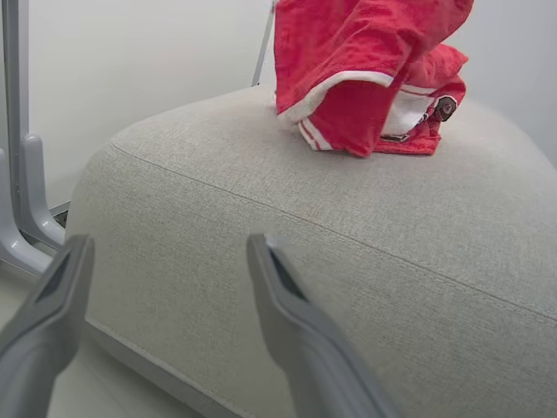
If you measured from the camera, would the surface at (512,12) or the surface at (246,167) be closer?
surface at (246,167)
If you measured from the camera, would the surface at (222,29) or the surface at (446,193) be closer?
surface at (446,193)
If you measured from the camera, would the surface at (414,96) or the surface at (474,356) be closer?
surface at (474,356)
Compute the depth of the surface at (233,351) in camera coordinates. Measure in centimetres.
38.5
For the log: distance between the surface at (446,193) and the surface at (414,96)? Measure in centimetres.
10.7
Say how far the surface at (512,12) is from the surface at (474,356). Measure in centimetres.
116.9
